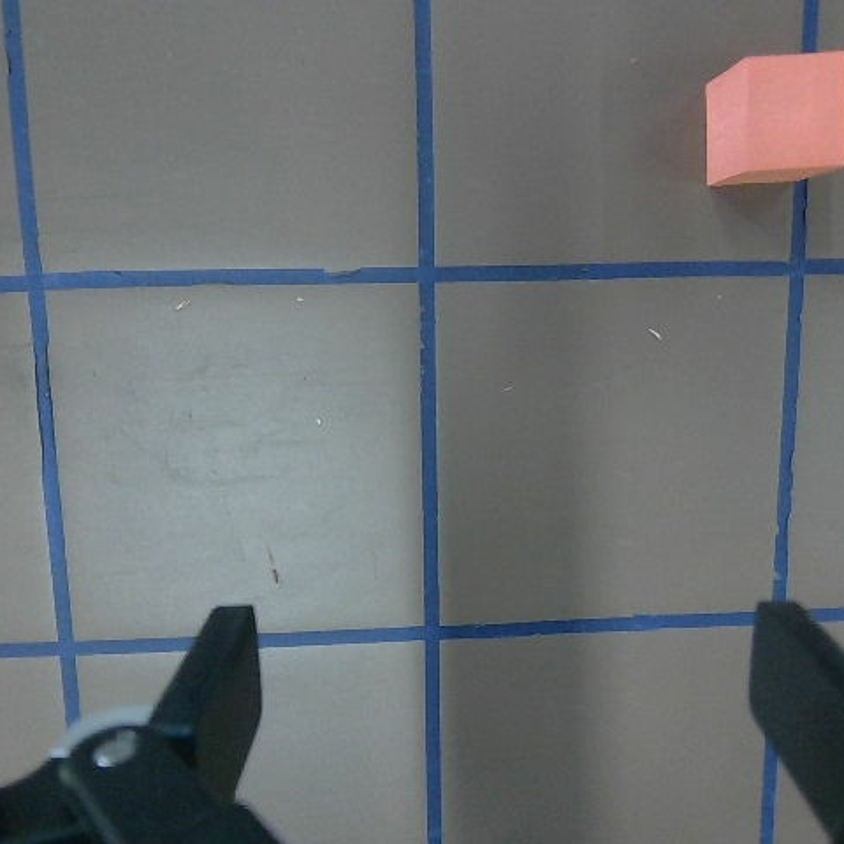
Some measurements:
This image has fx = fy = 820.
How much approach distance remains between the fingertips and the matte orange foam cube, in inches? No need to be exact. 13
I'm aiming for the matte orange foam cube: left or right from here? right
